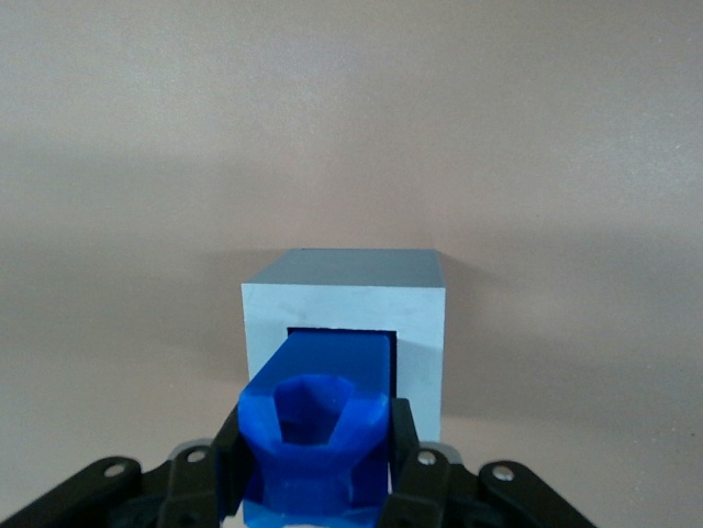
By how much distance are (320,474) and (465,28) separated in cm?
22.4

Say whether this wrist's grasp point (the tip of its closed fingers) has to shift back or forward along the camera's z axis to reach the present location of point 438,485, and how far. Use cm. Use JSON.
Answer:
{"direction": "back", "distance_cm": 6.0}

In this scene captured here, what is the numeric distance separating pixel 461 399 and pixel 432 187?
0.138m

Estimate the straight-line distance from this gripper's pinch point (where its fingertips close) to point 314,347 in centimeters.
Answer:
2.7

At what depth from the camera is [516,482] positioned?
0.319ft

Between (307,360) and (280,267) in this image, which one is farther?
(280,267)

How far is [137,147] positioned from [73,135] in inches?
1.70

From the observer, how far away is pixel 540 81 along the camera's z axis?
0.226 metres

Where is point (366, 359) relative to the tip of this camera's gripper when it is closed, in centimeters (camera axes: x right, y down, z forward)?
(1.3, -1.7, 0.7)

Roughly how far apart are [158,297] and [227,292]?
0.049 meters

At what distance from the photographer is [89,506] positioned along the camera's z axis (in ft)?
0.286

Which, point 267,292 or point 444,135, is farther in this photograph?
point 444,135

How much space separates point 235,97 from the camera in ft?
0.805

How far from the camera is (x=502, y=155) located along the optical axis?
23.6 centimetres

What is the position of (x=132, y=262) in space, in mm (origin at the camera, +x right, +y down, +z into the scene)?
(-148, -2, 278)

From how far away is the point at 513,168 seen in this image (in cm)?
23.8

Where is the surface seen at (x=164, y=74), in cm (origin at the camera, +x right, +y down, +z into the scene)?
(-11.3, -11.2, 24.7)

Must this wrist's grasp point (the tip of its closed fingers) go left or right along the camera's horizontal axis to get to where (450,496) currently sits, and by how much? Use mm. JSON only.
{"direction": "right", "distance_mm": 31}

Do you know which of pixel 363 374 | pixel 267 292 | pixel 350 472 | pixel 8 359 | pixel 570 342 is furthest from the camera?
pixel 8 359

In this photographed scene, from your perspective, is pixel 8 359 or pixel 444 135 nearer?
pixel 444 135

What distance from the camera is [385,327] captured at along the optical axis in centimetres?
18.5

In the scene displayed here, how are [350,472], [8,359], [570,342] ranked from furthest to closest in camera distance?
1. [8,359]
2. [570,342]
3. [350,472]

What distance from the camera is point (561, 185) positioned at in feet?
0.776

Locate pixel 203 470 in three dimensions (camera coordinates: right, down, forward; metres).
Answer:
(-0.036, 0.049, 0.099)

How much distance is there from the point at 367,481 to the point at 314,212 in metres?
0.166

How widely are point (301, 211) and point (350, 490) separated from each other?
0.563ft

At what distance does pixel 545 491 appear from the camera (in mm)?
95
